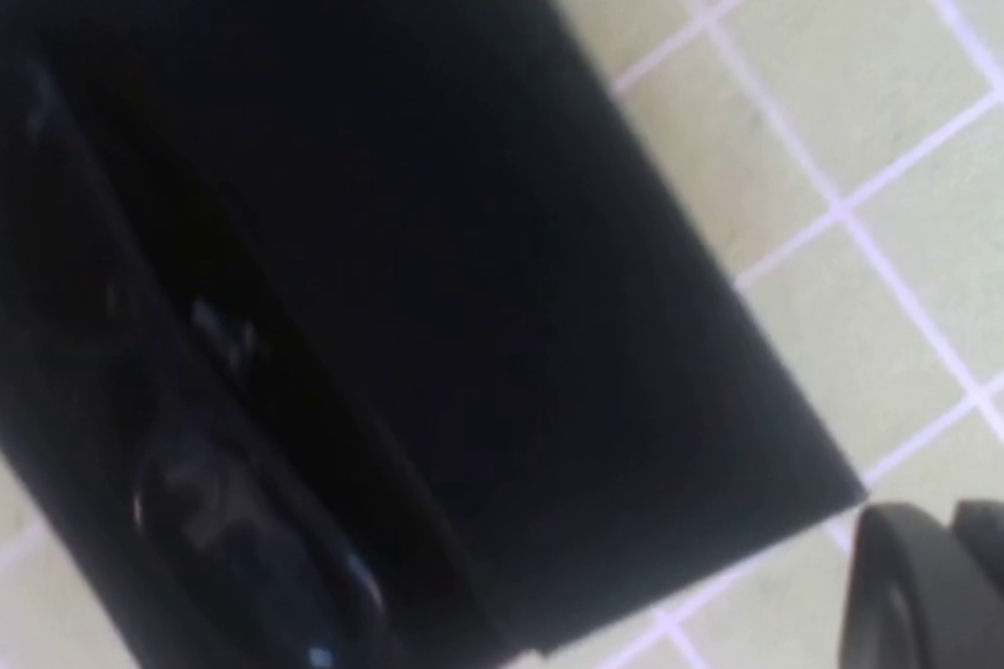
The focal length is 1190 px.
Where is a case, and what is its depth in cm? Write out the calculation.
Position in the image: (513, 316)
Edges: (13, 469), (605, 90)
Size in pixels = sqrt((605 - 13)^2 + (469 - 90)^2) = 703 px
True size: about 12.7 cm
Distance from the camera = focal length * true size / size in pixels = 1190 * 12.7 / 703 = 21.5 cm
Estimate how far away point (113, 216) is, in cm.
21.8
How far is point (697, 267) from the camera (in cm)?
19.4
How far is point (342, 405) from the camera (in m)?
0.22
